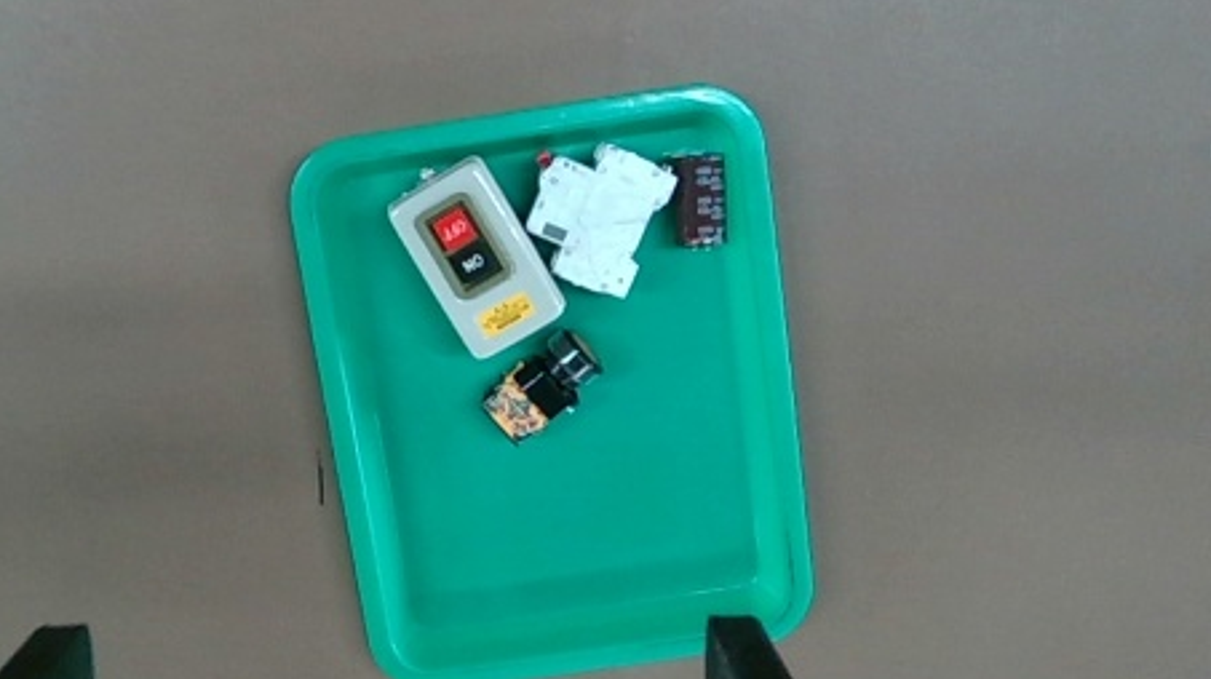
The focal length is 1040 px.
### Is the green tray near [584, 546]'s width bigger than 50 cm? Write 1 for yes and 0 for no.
0

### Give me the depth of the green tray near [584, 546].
62.4 cm

